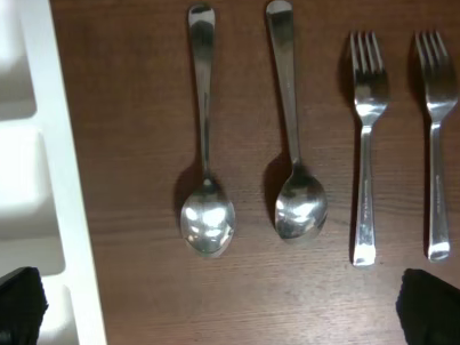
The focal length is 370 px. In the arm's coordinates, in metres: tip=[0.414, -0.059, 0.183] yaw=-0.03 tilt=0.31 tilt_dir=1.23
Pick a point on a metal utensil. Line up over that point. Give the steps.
Metal utensil: pixel (209, 213)
Going straight down, the gripper lands at: (193, 163)
Error right in the image ≈ 0.011 m
Error up in the image ≈ -0.037 m
Image right, in the arm's axes = (cos(yaw), sin(yaw)) = (cos(-0.03), sin(-0.03)) = (1.000, -0.030)
Image up, in the arm's axes = (-sin(yaw), cos(yaw)) = (0.030, 1.000)
Move = error right · image right + error up · image up = 0.011 · (1.000, -0.030) + (-0.037) · (0.030, 1.000) = (0.010, -0.037) m
Goal = tip + move = (0.414, -0.059) + (0.010, -0.037) = (0.424, -0.096) m
Length of the move = √(0.010² + (-0.037)²) = 0.038 m
Lined up before the move (within 0.02 m)? 0.038 ≥ 0.02, so no
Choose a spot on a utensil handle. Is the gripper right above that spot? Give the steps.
Utensil handle: pixel (280, 15)
Going straight down, the gripper lands at: (193, 163)
Error right in the image ≈ 0.064 m
Error up in the image ≈ 0.110 m
Image right, in the arm's axes = (cos(yaw), sin(yaw)) = (cos(-0.03), sin(-0.03)) = (1.000, -0.030)
Image up, in the arm's axes = (-sin(yaw), cos(yaw)) = (0.030, 1.000)
Move = error right · image right + error up · image up = 0.064 · (1.000, -0.030) + 0.110 · (0.030, 1.000) = (0.067, 0.108) m
Goal = tip + move = (0.414, -0.059) + (0.067, 0.108) = (0.481, 0.049) m
Length of the move = √(0.067² + 0.108²) = 0.127 m
Lined up (within 0.02 m)? 0.127 ≥ 0.02, so no
